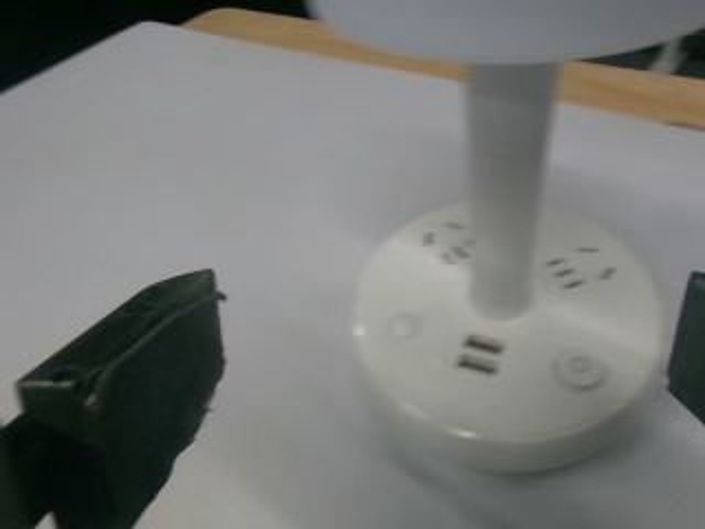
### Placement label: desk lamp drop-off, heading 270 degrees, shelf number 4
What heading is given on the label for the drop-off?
270 degrees

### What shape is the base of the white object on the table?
Round, like a thick disc

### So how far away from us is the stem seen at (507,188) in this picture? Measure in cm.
~13.2 centimeters

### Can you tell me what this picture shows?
A white lamp-like device with sockets and USB ports in its base stands on a pale surface, with dark gripper fingers at the left and right edges.

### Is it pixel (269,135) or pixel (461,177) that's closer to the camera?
Pixel (461,177)

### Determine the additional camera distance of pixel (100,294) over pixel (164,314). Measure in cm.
~19.3 centimeters

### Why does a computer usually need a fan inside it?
A fan moves hot air away from parts like the processor so they don't overheat.

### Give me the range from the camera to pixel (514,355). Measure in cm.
~16.2 centimeters

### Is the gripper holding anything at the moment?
No, the gripper is open and doesn't appear to be holding anything.

